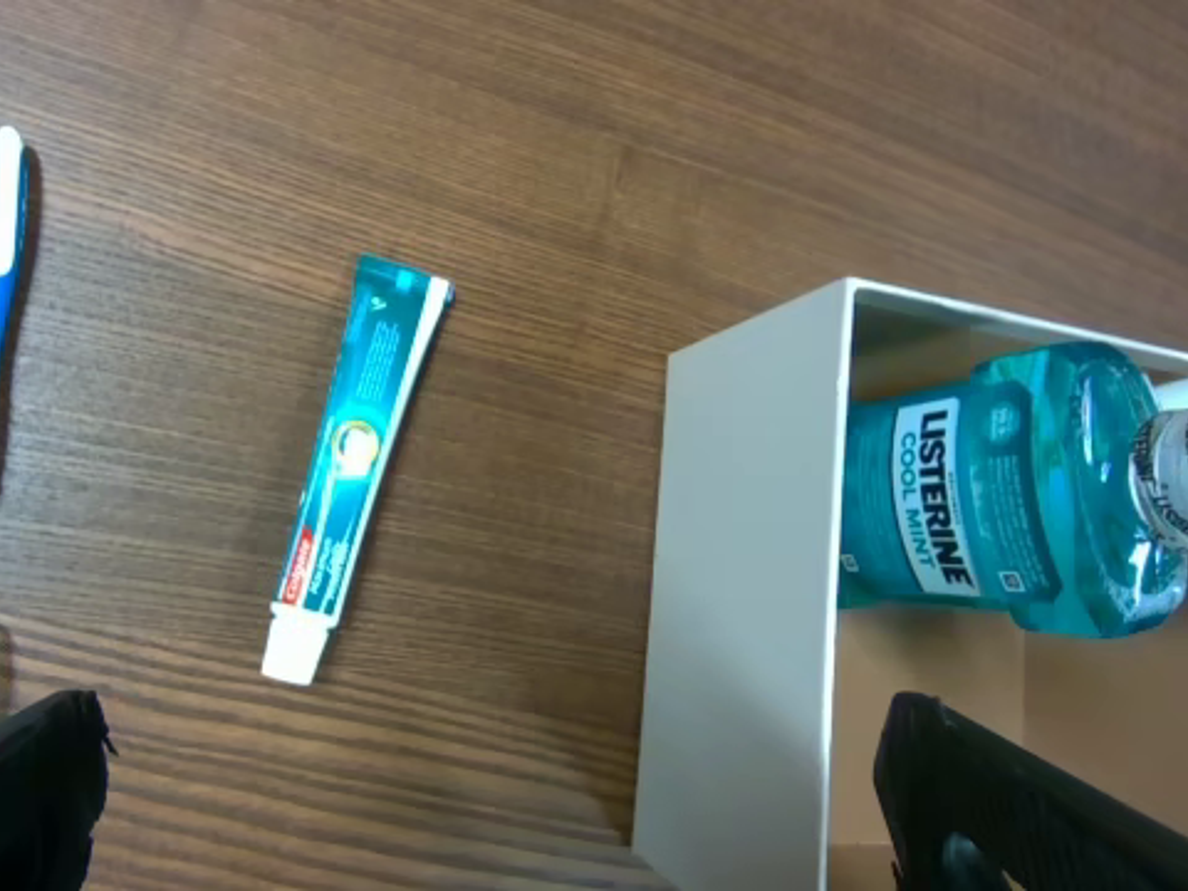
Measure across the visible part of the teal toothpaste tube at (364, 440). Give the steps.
Physical size ≈ 14.2 cm
Endpoints: (304, 683), (408, 268)
Size in pixels = √((408 - 304)² + (683 - 268)²) = 428 px
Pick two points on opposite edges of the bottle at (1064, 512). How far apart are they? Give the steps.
Physical size ≈ 7.3 cm
Endpoints: (1061, 631), (1069, 344)
Size in pixels = √((1069 - 1061)² + (631 - 344)²) = 287 px
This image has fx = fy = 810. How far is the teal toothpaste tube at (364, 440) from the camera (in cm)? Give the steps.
Distance from the camera = focal length · physical size / size in pixels = 810 · 14.2 / 428 = 26.9 cm
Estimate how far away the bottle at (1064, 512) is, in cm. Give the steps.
Distance from the camera = focal length · physical size / size in pixels = 810 · 7.3 / 287 = 20.6 cm
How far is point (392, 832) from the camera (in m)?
0.26
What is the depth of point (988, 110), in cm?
37.9
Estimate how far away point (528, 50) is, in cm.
31.2
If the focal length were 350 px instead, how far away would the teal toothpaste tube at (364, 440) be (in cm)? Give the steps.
Distance from the camera = focal length · physical size / size in pixels = 350 · 14.2 / 428 = 11.6 cm
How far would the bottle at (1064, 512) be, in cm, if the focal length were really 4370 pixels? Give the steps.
Distance from the camera = focal length · physical size / size in pixels = 4370 · 7.3 / 287 = 111.2 cm
